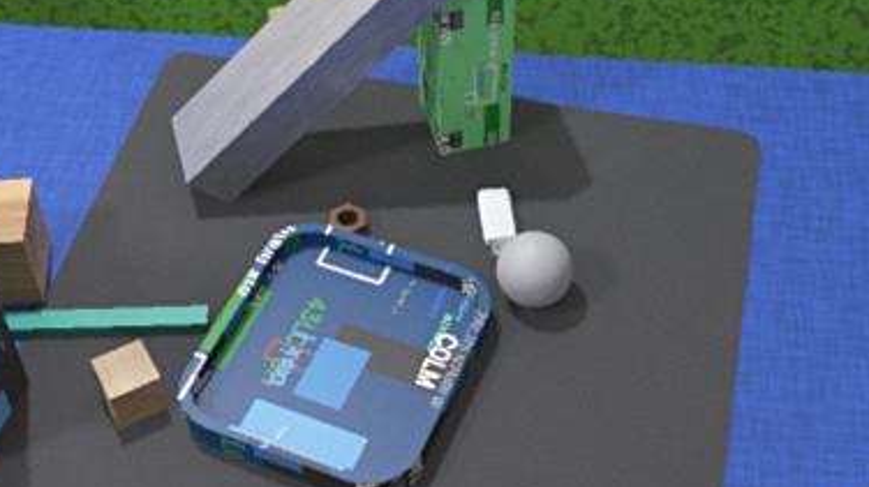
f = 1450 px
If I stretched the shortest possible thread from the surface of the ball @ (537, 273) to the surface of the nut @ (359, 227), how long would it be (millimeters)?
80

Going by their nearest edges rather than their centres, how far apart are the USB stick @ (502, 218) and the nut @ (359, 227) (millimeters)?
65

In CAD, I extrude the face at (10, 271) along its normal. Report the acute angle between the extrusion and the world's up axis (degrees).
90

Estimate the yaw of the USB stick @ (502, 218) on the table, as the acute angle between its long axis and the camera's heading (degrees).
5

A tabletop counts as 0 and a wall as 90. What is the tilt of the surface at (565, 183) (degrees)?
0

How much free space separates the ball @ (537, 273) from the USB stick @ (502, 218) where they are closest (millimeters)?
8

